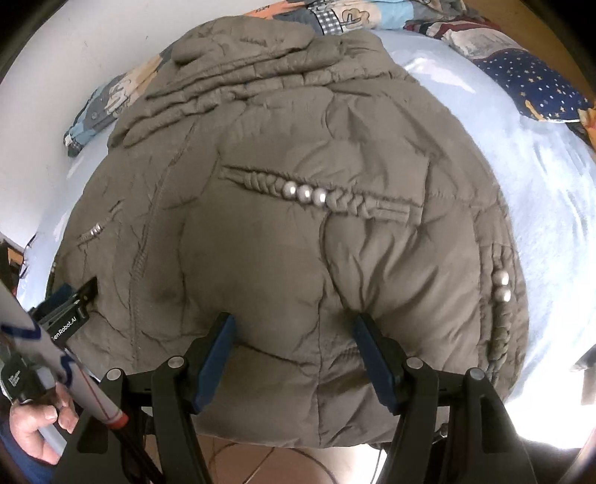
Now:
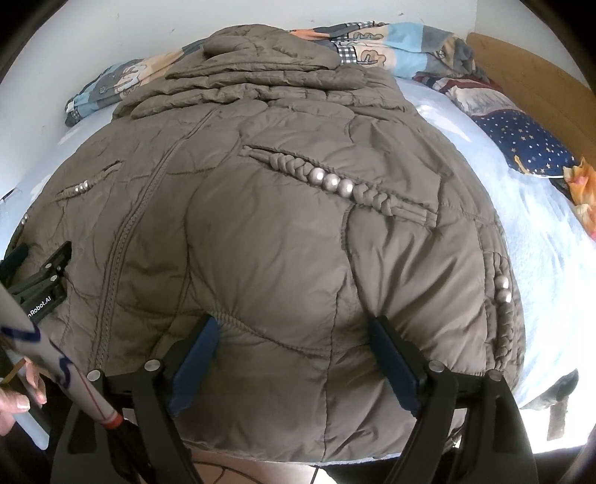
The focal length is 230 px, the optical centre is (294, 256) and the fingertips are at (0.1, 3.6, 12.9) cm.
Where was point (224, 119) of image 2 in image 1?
[205, 134]
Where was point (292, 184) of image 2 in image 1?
[268, 201]
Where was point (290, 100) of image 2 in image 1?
[265, 95]
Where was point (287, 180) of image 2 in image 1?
[263, 198]
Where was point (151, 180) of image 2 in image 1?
[149, 217]
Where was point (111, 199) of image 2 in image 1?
[121, 240]
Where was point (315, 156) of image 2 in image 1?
[286, 167]
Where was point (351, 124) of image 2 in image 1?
[328, 111]
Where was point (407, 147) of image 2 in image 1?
[390, 128]
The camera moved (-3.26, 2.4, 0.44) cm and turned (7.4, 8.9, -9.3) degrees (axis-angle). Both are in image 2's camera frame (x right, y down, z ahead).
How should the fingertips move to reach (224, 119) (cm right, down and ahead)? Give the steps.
Match in image 1: (205, 134)
Lens distortion: large, but it mostly cancels out here
Without the rotation = (205, 134) rotated by (-7.4, -8.9, 9.3) degrees = (188, 148)
Shift in x = 188 - 224 = -36 px
Pixels from centre = 188 - 294 = -106 px
Depth = (focal length · move right - pixels from centre · move ahead) / shift = (230 · (-3.26) - (-106) · 0.44) / (-36) = (-749.8 - (-46.64)) / (-36) = -703.16 / (-36) = 19.5 cm
Right of the camera ≈ -7.1 cm
Down from the camera ≈ -13.9 cm
Offset = (right, down, depth) - fingertips = (-7.1, -13.9, 19.5) - (0.1, 3.6, 12.9) = (-7.2, -17.5, 6.6) cm
Is that point where the fingertips would close? no
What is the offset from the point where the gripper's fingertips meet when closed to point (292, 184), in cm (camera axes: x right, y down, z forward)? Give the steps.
Match in image 1: (268, 201)
Lens distortion: small
Without the rotation = (268, 201) rotated by (-7.4, -8.9, 9.3) degrees = (239, 224)
Shift in x = 239 - 292 = -53 px
Pixels from centre = 239 - 294 = -55 px
Depth = (focal length · move right - pixels from centre · move ahead) / shift = (230 · (-3.26) - (-55) · 0.44) / (-53) = (-749.8 - (-24.2)) / (-53) = -725.6 / (-53) = 13.7 cm
Right of the camera ≈ -0.1 cm
Down from the camera ≈ -4.5 cm
Offset = (right, down, depth) - fingertips = (-0.1, -4.5, 13.7) - (0.1, 3.6, 12.9) = (-0.2, -8.1, 0.8) cm
Is that point where the fingertips would close? no
